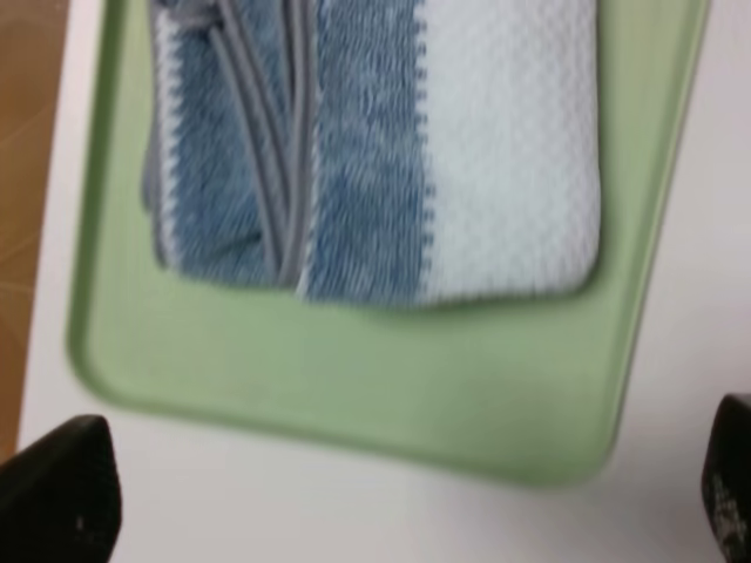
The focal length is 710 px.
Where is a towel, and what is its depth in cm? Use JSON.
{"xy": [437, 120], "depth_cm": 25.8}
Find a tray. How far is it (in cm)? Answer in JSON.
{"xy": [505, 389], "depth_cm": 33.8}
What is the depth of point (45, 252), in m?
0.348
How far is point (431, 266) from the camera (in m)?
0.261
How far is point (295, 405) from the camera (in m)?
0.347
